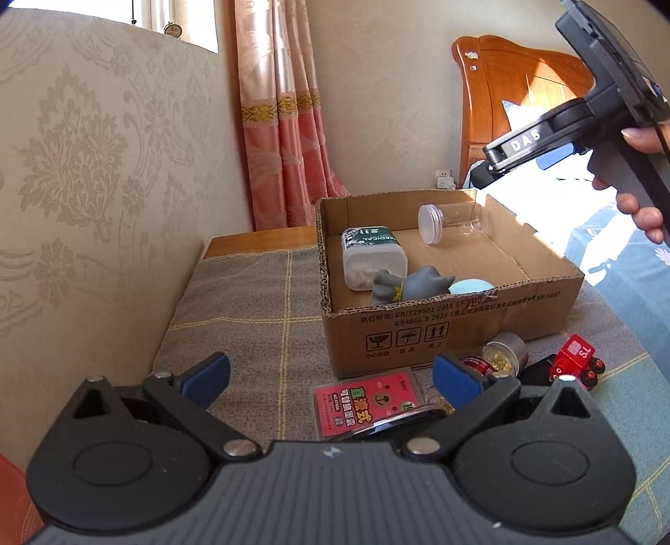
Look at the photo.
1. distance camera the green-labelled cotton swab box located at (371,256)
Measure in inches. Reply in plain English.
Measured from the camera, the green-labelled cotton swab box located at (371,256) is 12.0 inches away.
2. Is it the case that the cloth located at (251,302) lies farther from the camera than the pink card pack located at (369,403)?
Yes
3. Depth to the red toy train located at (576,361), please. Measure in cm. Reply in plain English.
From the lens, the red toy train located at (576,361) is about 20.0 centimeters away.
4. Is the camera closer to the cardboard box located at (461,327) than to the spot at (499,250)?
Yes
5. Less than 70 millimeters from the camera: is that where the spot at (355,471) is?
Yes
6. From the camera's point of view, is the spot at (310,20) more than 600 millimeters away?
Yes
